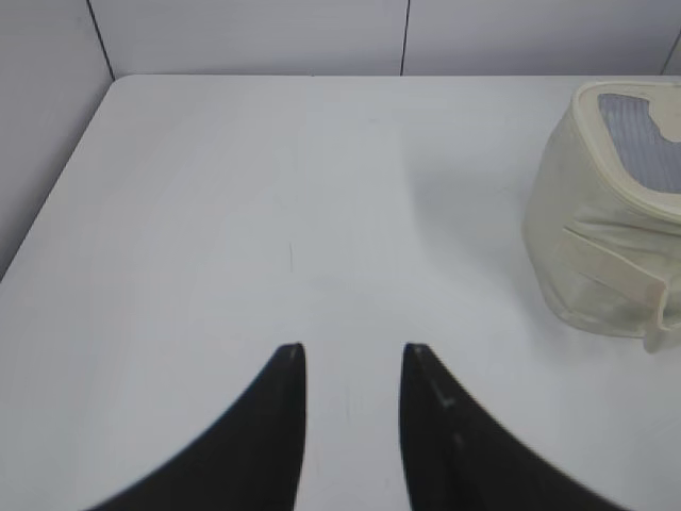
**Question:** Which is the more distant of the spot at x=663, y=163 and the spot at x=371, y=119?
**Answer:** the spot at x=371, y=119

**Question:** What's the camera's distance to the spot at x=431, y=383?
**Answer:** 97 mm

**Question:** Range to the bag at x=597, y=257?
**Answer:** 365 mm

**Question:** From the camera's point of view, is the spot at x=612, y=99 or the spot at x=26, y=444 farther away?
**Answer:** the spot at x=612, y=99

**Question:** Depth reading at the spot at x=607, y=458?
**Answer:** 349 mm

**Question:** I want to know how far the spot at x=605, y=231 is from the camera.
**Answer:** 353 mm

